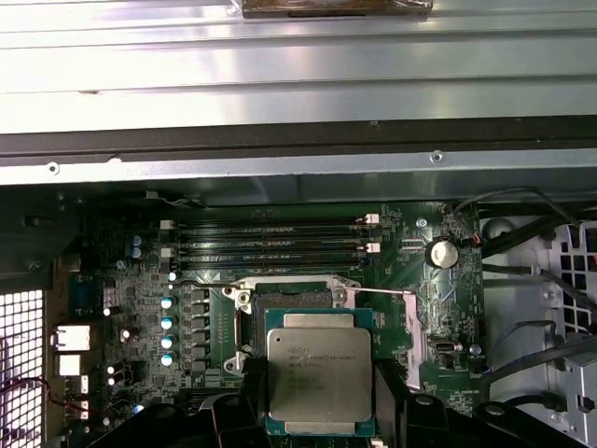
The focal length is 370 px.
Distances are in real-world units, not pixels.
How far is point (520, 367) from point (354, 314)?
13.9 cm

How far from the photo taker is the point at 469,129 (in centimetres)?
13.0

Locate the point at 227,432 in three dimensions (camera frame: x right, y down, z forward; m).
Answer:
(-0.018, 0.050, 0.089)

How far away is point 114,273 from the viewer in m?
0.28

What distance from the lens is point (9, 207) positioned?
7.17 inches

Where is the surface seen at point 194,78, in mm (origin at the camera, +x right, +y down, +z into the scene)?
(-88, -127, 309)

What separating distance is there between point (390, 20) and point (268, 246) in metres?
0.22

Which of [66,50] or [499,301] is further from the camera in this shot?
[66,50]

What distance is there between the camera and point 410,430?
9.4cm

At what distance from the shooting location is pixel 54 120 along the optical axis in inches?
12.20

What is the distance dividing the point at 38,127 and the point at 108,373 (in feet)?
0.70

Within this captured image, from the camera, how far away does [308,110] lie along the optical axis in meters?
0.31

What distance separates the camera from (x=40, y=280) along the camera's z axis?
24.2 centimetres

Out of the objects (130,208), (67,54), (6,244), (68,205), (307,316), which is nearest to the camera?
(307,316)

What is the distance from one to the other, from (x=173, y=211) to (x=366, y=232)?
14.7 centimetres

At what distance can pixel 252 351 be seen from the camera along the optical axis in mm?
273

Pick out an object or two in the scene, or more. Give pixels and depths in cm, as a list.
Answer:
- cpu (319, 378): 15.0 cm

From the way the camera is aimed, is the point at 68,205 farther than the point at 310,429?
Yes
